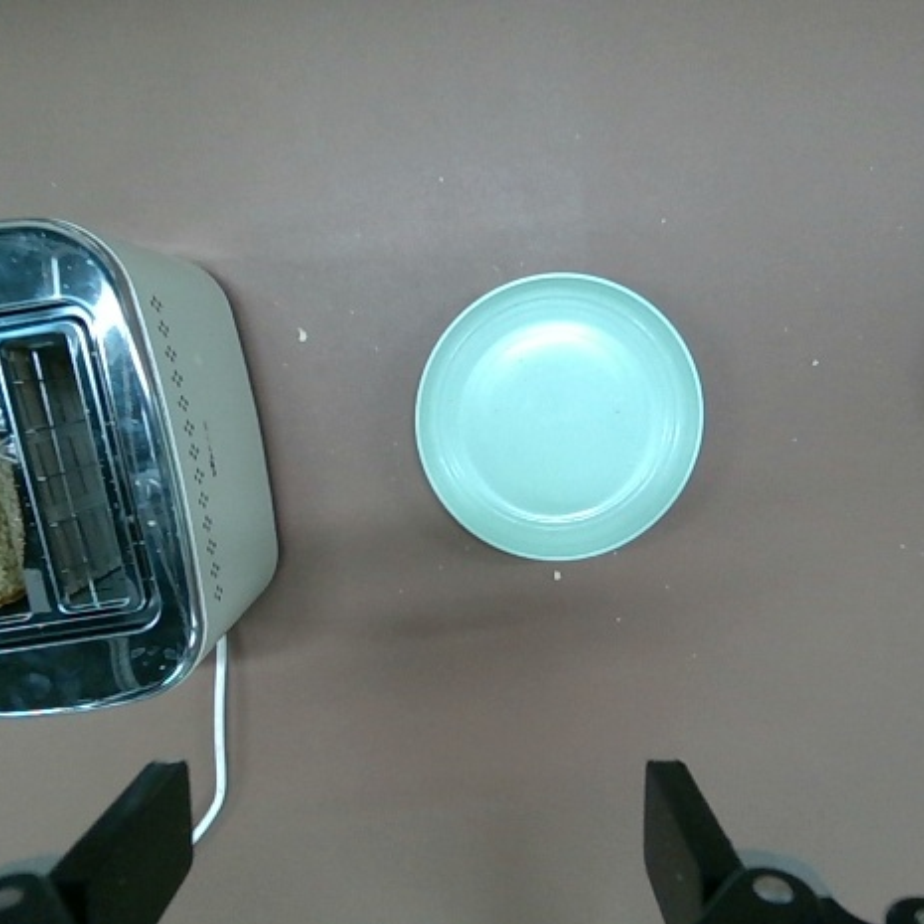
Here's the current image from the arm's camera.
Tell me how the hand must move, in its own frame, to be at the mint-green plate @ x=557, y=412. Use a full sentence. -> The hand-frame displacement from the fingertips to the mint-green plate @ x=557, y=412 is 7.2 cm right, 8.0 cm up and 39.0 cm forward.
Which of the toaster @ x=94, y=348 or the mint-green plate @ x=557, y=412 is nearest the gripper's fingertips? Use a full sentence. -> Among the toaster @ x=94, y=348 and the mint-green plate @ x=557, y=412, the end effector's fingertips are closer to the toaster.
